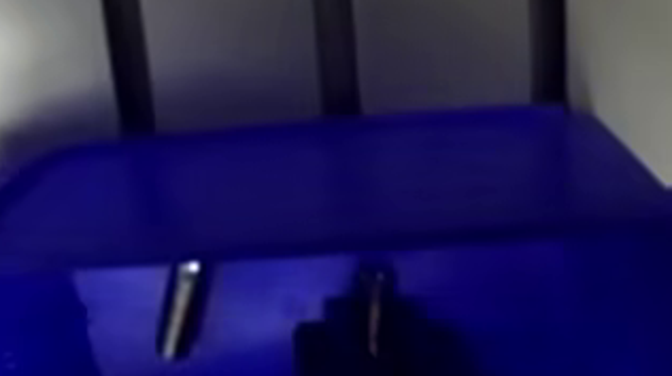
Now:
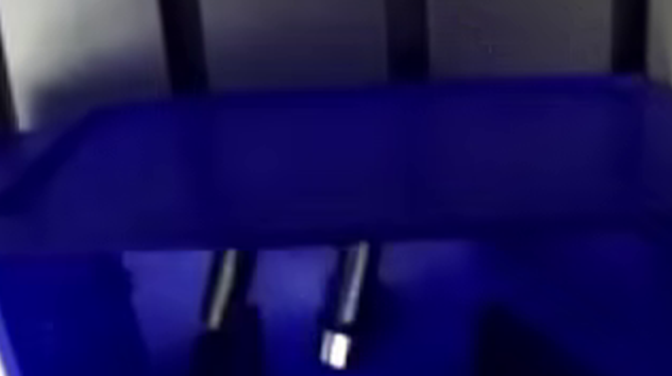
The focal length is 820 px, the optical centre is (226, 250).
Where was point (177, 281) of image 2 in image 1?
[132, 315]
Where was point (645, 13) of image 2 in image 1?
[564, 44]
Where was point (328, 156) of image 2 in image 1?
[256, 181]
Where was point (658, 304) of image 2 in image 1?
[588, 320]
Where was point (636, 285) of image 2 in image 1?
[569, 304]
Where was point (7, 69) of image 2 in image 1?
out of view
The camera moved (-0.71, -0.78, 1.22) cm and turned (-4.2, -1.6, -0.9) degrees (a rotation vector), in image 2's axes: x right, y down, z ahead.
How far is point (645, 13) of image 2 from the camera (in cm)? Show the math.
Same point in image 1: (564, 44)
Lens distortion: too large to triangulate
Depth by eye ≈ 15.8 cm
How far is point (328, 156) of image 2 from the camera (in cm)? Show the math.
Same point in image 1: (256, 181)
Lens distortion: small
With the camera's turn undone = (256, 181) rotated by (4.2, 1.6, 0.9) degrees = (281, 121)
Shift in x = 281 - 328 = -47 px
Pixels from centre = 281 - 226 = 55 px
Depth = (focal length · move right - pixels from centre · move ahead) / shift = (820 · (-0.71) - 55 · 1.22) / (-47) = (-582.2 - 67.1) / (-47) = -649.3 / (-47) = 13.8 cm
